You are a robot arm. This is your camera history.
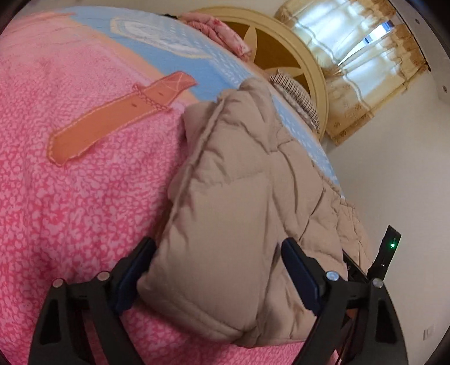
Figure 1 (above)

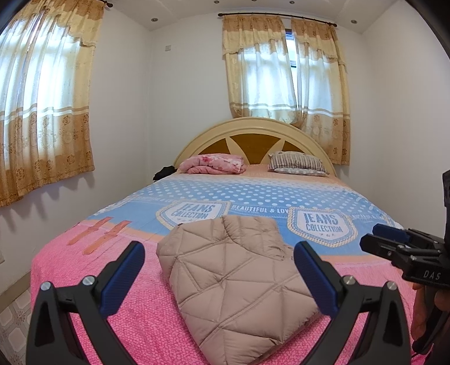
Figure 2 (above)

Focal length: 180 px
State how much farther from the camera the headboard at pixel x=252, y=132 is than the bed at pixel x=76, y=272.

Around 155.0 cm

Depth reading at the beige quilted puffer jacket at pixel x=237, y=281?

Around 23.9 cm

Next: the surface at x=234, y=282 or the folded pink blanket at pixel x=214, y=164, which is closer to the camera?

The surface at x=234, y=282

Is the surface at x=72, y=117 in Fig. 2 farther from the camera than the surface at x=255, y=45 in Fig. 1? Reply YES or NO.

NO

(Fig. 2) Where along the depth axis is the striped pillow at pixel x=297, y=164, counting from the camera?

Around 158.2 cm

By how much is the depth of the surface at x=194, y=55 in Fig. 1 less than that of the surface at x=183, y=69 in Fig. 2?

144.6 cm

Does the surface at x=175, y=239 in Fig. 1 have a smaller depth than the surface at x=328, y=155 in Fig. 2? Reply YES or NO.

YES

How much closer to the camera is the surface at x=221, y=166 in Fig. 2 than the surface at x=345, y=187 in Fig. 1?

28.8 cm

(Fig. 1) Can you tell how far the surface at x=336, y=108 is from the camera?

Around 145.3 cm

